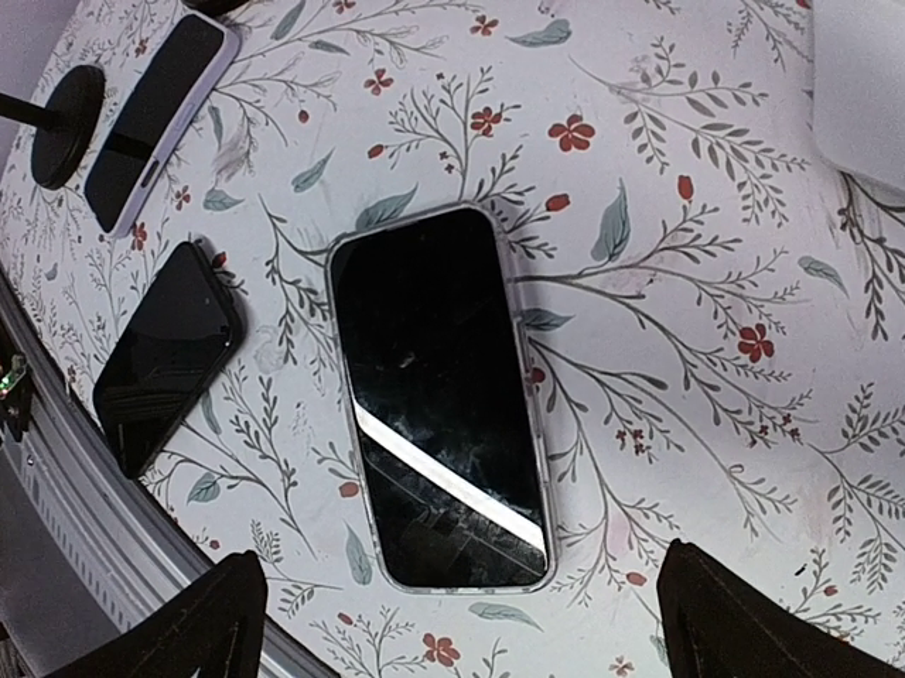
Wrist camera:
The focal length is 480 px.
* **TCP lateral offset to the dark phone seen at 434,370:** 0.8 cm to the left
* **lateral move to align with the dark stand seen at 67,120:** 31.5 cm to the left
* **gripper line to the dark stand seen at 67,120, vertical (wrist cam):** 12.8 cm up
* **the dark phone seen at 434,370 camera distance:** 17.7 cm
